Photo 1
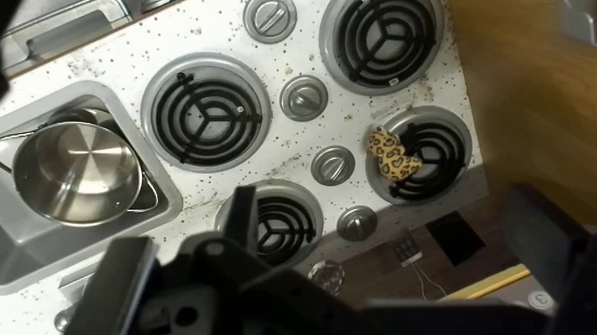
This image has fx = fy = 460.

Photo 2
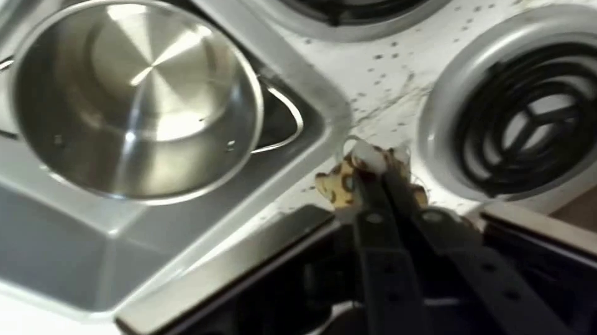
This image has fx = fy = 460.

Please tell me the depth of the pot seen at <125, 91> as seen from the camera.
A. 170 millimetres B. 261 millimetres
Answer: B
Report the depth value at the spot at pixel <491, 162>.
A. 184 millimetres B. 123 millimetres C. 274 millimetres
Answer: C
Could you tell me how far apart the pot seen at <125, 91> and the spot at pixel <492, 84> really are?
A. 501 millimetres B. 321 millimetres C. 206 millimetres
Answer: C
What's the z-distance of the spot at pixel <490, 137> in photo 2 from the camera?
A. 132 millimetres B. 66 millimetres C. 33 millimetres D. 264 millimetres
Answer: D
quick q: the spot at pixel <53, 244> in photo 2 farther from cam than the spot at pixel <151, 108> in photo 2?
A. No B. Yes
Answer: B
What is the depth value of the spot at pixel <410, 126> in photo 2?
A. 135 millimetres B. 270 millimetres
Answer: B
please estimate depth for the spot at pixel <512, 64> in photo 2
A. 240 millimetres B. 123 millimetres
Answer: A
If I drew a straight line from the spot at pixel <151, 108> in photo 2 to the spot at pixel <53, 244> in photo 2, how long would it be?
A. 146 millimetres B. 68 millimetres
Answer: A
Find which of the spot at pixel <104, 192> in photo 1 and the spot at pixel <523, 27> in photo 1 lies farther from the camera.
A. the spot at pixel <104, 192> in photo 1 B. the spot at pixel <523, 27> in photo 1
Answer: A
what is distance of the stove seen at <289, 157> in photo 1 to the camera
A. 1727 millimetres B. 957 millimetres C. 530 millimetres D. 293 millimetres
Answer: C
